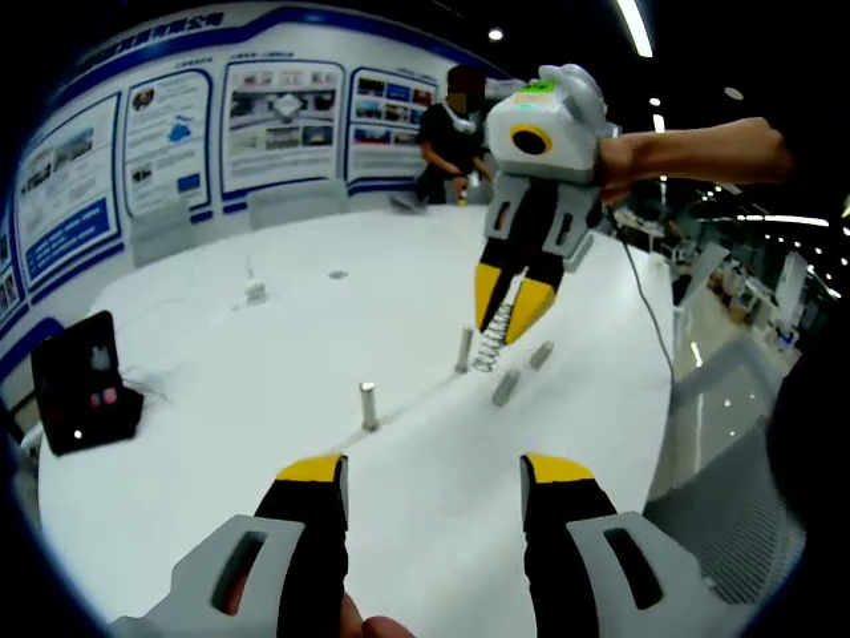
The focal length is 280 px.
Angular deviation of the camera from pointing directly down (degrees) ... 58 deg
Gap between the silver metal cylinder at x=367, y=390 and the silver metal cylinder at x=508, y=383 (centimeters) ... 12.3 cm
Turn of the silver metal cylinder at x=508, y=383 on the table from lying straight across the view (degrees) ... 55 deg
